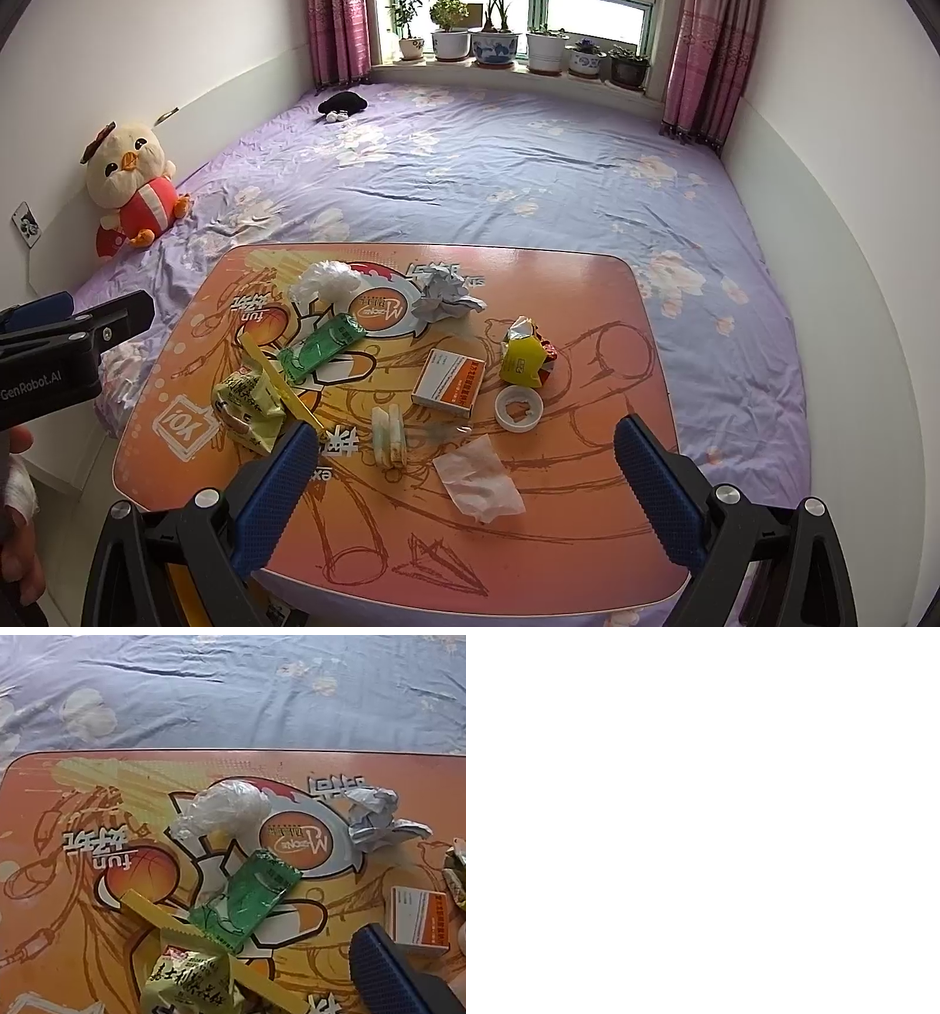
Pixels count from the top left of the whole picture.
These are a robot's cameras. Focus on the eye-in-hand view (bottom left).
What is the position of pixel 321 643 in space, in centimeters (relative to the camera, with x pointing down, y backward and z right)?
(-45.9, -105.6, 23.7)

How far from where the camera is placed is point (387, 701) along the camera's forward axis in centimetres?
93.4

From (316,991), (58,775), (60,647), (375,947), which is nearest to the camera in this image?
(375,947)

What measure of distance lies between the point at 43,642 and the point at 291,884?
989mm

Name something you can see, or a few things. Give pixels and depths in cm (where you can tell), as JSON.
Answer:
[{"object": "orange-and-white box", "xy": [420, 920], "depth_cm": 31.3}, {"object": "yellow strip", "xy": [149, 911], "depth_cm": 30.5}, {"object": "green wrapper", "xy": [243, 900], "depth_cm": 32.5}, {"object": "yellow-green snack bag", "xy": [191, 1006], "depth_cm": 25.2}, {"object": "clear plastic bag", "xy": [222, 807]}]

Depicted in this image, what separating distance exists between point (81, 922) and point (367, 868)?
0.235m

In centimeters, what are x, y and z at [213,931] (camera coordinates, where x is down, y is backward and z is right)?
(7.7, -31.0, -1.3)

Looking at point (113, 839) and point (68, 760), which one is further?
point (68, 760)

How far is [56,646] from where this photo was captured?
38.77 inches

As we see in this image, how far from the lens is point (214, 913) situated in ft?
1.041

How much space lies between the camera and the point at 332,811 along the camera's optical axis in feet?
1.302

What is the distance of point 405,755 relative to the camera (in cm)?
45.2

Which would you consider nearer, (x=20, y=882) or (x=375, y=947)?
(x=375, y=947)

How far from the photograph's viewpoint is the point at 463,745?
34.02 inches

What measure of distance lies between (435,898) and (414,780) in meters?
0.149

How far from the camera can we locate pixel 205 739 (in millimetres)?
797

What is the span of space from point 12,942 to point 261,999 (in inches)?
7.46

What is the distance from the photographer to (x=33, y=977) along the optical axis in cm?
28.2
